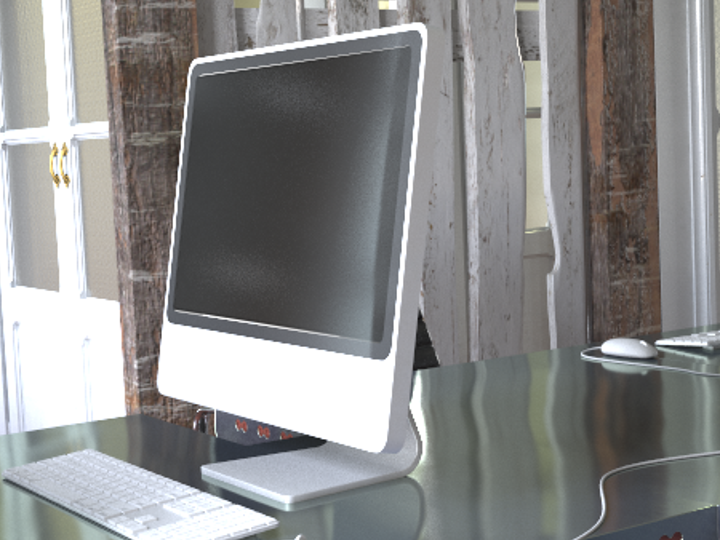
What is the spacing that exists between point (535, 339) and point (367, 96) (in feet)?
13.6

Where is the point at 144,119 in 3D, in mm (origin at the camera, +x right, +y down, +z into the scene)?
(-424, -298, 2768)

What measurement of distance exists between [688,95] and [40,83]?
67.0 inches

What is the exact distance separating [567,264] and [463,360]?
1.82 m

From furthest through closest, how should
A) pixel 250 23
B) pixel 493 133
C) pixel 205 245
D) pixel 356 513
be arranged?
pixel 493 133 → pixel 250 23 → pixel 205 245 → pixel 356 513

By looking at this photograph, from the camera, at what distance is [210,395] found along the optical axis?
1.64 metres

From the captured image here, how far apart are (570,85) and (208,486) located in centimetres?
213

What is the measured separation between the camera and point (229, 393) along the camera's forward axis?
1.60m

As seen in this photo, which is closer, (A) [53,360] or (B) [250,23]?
(B) [250,23]

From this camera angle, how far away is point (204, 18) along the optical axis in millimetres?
2876

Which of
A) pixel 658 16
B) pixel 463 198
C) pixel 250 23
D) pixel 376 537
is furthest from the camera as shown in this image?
pixel 463 198

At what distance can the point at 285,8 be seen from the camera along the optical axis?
2.99 m

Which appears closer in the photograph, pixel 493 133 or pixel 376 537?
pixel 376 537

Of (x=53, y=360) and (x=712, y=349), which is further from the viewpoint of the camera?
(x=53, y=360)

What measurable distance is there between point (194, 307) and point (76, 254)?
6.73 feet

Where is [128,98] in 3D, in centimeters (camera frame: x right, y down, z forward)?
(-45, -34, 275)

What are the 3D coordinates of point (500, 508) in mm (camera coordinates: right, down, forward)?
(139, 239, 1427)

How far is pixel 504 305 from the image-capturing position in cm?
338

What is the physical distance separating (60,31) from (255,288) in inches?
88.3

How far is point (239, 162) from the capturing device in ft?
5.35

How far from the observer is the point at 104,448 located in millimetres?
1783

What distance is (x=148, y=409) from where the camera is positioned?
2805 mm

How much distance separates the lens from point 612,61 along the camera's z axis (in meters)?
3.48
